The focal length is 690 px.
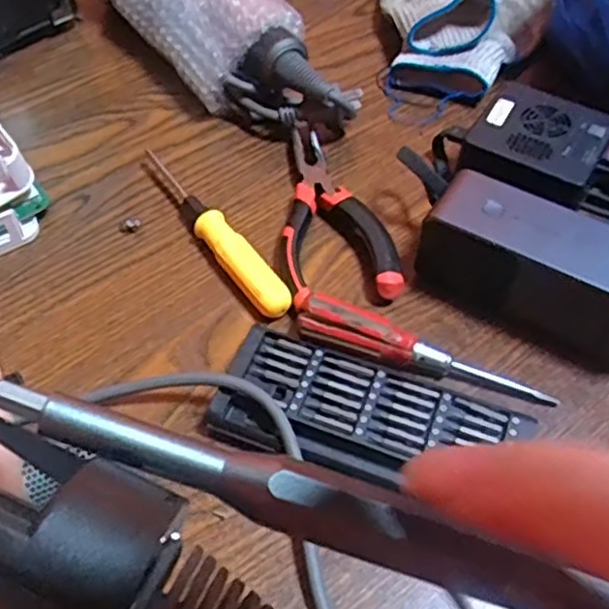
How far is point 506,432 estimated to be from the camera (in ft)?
1.127

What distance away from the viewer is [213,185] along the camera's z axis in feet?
1.507

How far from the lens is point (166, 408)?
366 millimetres

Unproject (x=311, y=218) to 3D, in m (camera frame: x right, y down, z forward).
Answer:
(0.004, -0.055, 0.433)

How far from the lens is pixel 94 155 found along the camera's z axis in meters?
0.476

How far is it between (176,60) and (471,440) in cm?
33.4

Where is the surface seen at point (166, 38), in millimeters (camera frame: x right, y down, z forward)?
(-101, -194, 495)

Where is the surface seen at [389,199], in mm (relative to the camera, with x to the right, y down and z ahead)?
(57, -70, 456)

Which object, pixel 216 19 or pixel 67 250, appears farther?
pixel 216 19

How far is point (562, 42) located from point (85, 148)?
1.174 feet

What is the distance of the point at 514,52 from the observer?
0.524m

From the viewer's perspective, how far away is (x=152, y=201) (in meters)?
0.452

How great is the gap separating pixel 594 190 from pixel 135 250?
0.298m

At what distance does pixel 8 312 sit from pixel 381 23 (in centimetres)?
38.5

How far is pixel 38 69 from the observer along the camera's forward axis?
0.540 m

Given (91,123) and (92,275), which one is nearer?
(92,275)

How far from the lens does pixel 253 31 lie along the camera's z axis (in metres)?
0.463

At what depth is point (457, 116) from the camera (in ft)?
1.659

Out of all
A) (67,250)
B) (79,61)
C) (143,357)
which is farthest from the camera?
(79,61)

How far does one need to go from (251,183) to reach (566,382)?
0.235 metres

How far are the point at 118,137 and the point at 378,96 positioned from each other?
196mm

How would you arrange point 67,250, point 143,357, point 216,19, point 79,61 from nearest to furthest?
point 143,357 → point 67,250 → point 216,19 → point 79,61
